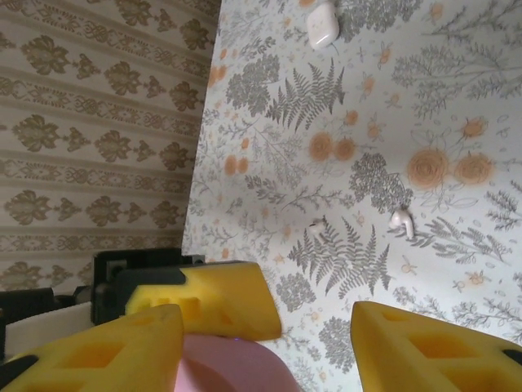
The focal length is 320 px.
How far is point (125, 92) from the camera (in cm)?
66.4
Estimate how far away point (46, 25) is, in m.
0.563
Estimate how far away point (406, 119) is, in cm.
34.1
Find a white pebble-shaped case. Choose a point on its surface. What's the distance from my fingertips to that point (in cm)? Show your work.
Where the fingertips would meet: pixel (267, 316), depth: about 9.3 cm
White pebble-shaped case: pixel (324, 22), depth: about 41.6 cm
Forward = object depth - fingertip depth = 41.6 - 9.3 = 32.3 cm
Right of the fingertips: about 7.9 cm
Down from the fingertips: about -26.2 cm
Straight-line distance = sqrt(forward^2 + right^2 + down^2) = sqrt(32.3^2 + 7.9^2 + (-26.2)^2) = 42.3 cm
